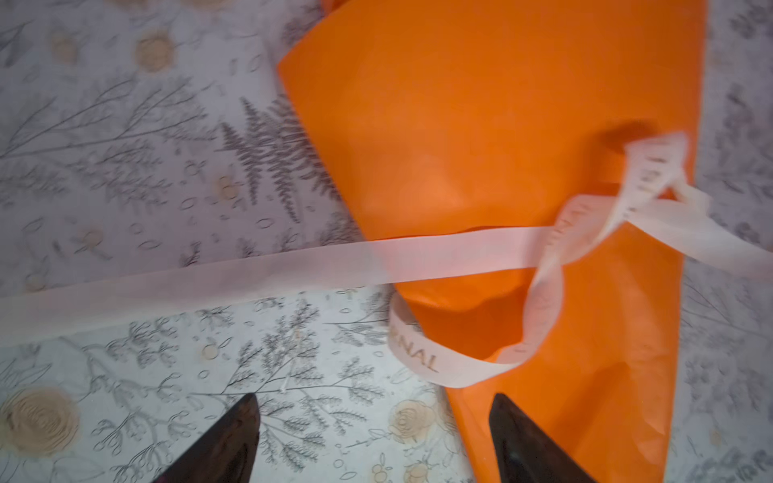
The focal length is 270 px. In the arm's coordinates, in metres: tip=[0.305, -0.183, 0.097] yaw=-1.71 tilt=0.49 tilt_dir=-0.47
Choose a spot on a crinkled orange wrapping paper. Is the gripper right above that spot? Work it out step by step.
Crinkled orange wrapping paper: at (471, 109)
Going straight down, the gripper lands at: (350, 332)
Gap right in the image ≈ 0.065 m
Gap up in the image ≈ 0.126 m
Image right, in the arm's axes = (cos(yaw), sin(yaw)) = (cos(-1.71), sin(-1.71)) = (-0.139, -0.990)
Image up, in the arm's axes = (-sin(yaw), cos(yaw)) = (0.990, -0.139)
Move = gap right × image right + gap up × image up = 0.065 × (-0.139, -0.990) + 0.126 × (0.990, -0.139) = (0.116, -0.082) m
New position = tip + move = (0.305, -0.183) + (0.116, -0.082) = (0.421, -0.265) m
Length of the move = √(0.116² + (-0.082)²) = 0.142 m
Lined up (within 0.02 m)? 0.142 ≥ 0.02, so no
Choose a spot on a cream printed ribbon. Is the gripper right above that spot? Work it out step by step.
Cream printed ribbon: at (63, 310)
Going straight down, the gripper lands at: (350, 332)
Gap right in the image ≈ -0.165 m
Gap up in the image ≈ 0.020 m
Image right, in the arm's axes = (cos(yaw), sin(yaw)) = (cos(-1.71), sin(-1.71)) = (-0.139, -0.990)
Image up, in the arm's axes = (-sin(yaw), cos(yaw)) = (0.990, -0.139)
Move = gap right × image right + gap up × image up = -0.165 × (-0.139, -0.990) + 0.020 × (0.990, -0.139) = (0.043, 0.161) m
New position = tip + move = (0.305, -0.183) + (0.043, 0.161) = (0.348, -0.022) m
Length of the move = √(0.043² + 0.161²) = 0.167 m
Lined up (within 0.02 m)? 0.167 ≥ 0.02, so no
